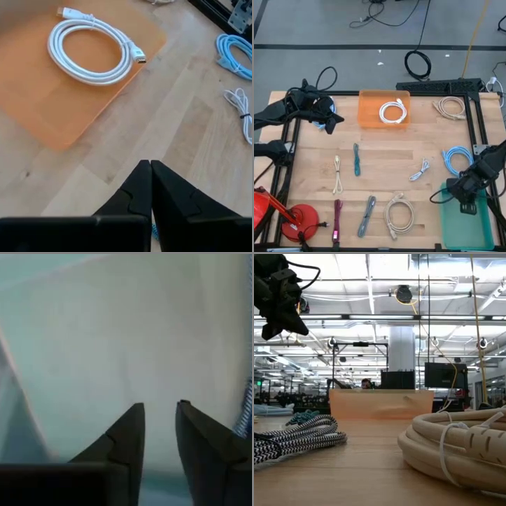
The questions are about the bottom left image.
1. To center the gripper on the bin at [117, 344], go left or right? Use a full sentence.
To center on the bin at [117, 344], the arm must translate left.
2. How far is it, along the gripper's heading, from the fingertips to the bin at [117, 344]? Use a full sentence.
Moving straight along its axis, the tool tip reaches the level of the bin at [117, 344] after 8.1 cm.
